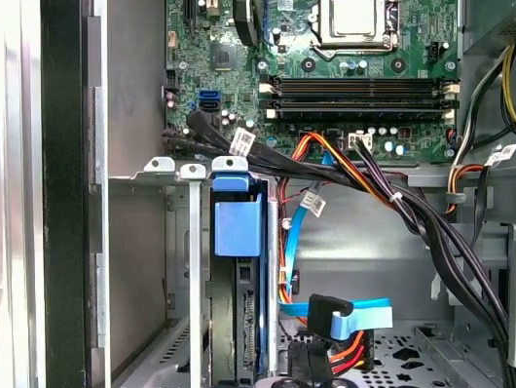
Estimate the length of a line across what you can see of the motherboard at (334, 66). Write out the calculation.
Physical size ≈ 24.1 cm
Opposite edges: (166, 66), (457, 66)
Size in pixels = 457 - 166 = 291 px
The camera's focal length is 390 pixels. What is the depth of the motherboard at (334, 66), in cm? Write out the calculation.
Depth = focal length · physical size / size in pixels = 390 · 24.1 / 291 = 32.3 cm
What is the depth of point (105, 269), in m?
0.18
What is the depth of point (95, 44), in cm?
17.3
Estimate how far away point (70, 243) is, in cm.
17.0
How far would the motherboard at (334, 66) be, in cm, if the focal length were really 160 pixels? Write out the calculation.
Depth = focal length · physical size / size in pixels = 160 · 24.1 / 291 = 13.3 cm
